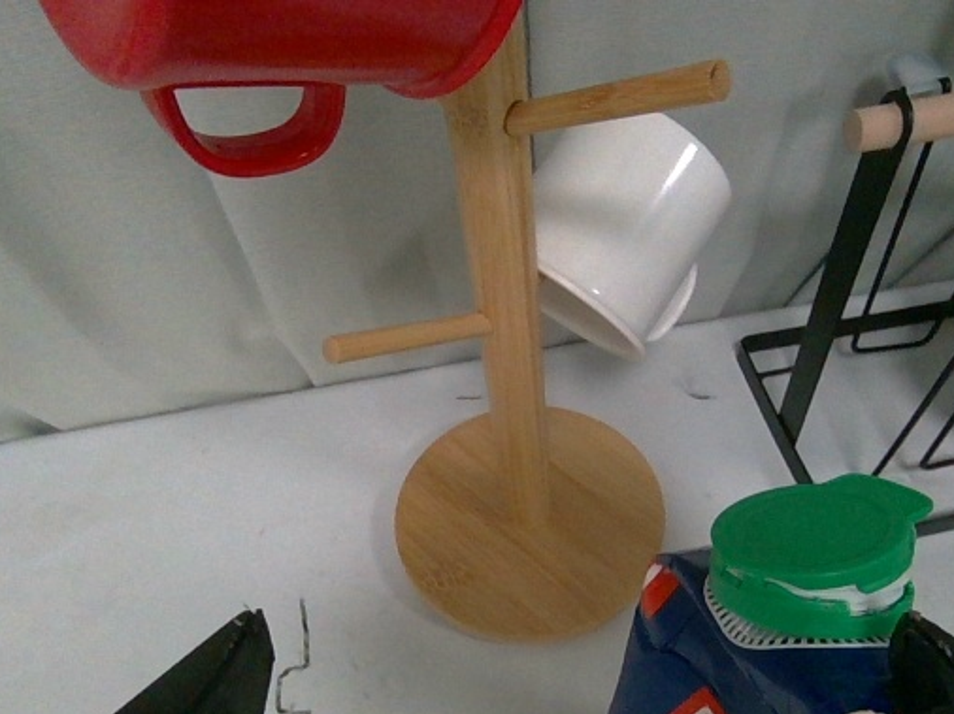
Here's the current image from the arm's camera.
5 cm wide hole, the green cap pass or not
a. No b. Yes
b
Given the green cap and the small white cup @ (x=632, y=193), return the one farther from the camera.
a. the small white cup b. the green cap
a
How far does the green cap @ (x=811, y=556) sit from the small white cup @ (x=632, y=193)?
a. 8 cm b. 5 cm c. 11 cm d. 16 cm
d
